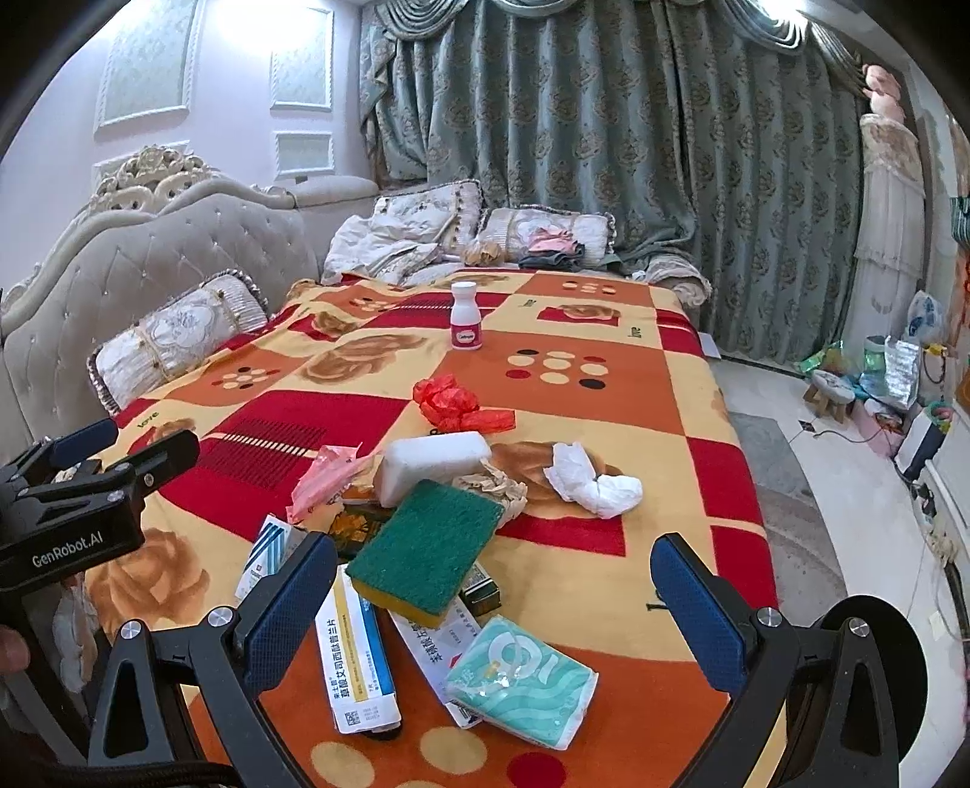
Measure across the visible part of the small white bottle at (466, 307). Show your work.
Actual size ~ 10.9 cm
Edge pixels: (466, 281), (466, 349)
Apparent size = 349 - 281 = 68 px
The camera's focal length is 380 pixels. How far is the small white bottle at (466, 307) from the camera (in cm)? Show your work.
Distance from the camera = focal length * actual size / apparent size = 380 * 10.9 / 68 = 60.9 cm
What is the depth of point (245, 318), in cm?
96.9
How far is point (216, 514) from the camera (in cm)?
30.5
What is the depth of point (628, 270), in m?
1.445
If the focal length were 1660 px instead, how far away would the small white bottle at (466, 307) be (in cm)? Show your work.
Distance from the camera = focal length * actual size / apparent size = 1660 * 10.9 / 68 = 266.1 cm
